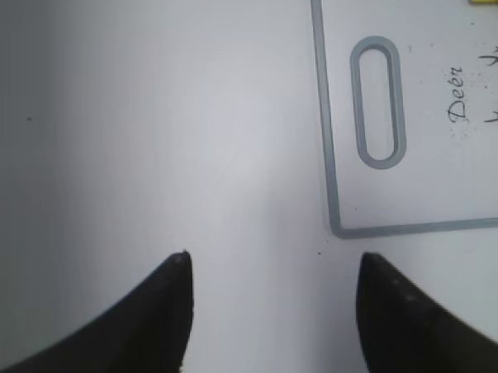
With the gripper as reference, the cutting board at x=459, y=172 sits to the right.
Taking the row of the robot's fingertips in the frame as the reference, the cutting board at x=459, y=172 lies above it.
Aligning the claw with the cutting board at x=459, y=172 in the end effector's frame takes 158 mm to the right and 44 mm down.
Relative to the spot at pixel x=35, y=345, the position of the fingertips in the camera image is higher.
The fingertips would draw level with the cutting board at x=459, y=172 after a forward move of 222 mm.
